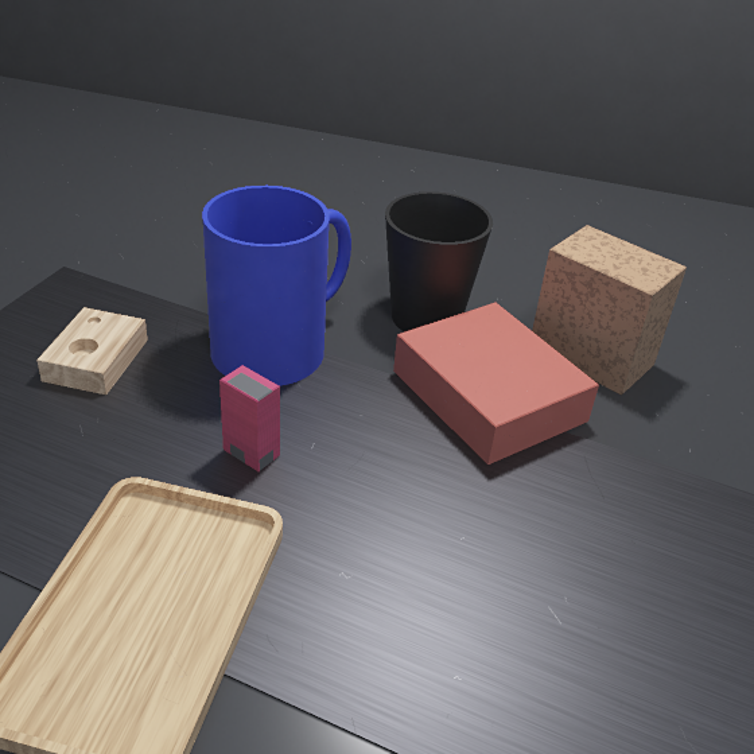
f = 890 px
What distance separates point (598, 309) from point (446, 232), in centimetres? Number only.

13.9

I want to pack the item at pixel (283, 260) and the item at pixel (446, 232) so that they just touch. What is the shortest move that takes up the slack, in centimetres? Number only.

2.7

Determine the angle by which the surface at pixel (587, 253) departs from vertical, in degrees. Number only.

90

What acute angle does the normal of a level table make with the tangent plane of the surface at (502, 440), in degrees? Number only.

0

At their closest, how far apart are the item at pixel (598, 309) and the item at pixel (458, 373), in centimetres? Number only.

2.1

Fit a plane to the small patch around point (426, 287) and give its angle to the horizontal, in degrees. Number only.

82

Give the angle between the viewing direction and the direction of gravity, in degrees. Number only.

52

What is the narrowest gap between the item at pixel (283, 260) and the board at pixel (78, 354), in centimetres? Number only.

4.8

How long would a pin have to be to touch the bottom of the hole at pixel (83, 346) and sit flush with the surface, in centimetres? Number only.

1.0

